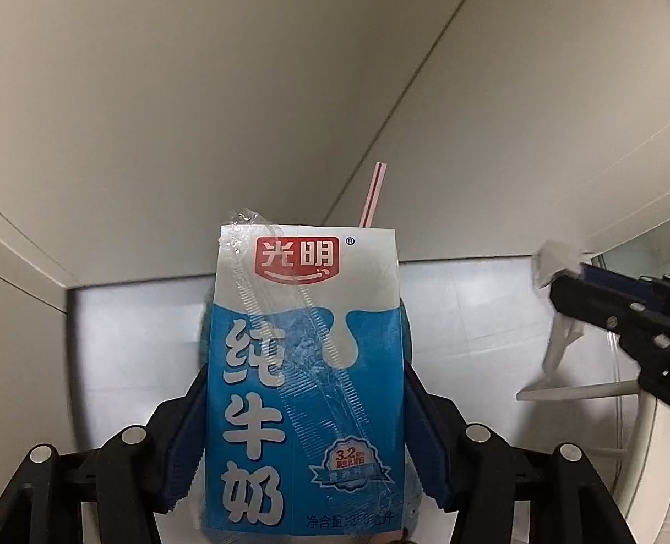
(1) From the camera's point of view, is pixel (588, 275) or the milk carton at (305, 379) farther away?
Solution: Pixel (588, 275)
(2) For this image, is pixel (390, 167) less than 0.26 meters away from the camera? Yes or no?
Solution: No
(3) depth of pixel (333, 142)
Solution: 28.1 centimeters
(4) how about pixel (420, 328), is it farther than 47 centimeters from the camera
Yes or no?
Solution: Yes
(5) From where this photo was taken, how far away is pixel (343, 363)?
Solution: 10.2 centimeters
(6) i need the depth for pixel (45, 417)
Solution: 32.0 centimeters
